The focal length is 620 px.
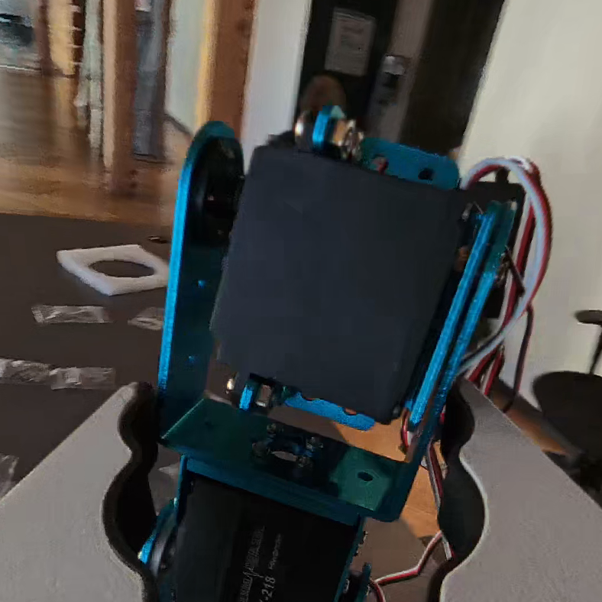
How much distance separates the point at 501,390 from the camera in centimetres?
319.3

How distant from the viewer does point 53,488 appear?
94 millimetres

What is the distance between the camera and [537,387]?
224.3 cm

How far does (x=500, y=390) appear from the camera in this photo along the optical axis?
3.193m

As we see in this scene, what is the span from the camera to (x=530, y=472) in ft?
0.317

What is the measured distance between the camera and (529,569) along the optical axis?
7.6cm

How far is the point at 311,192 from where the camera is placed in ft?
0.360
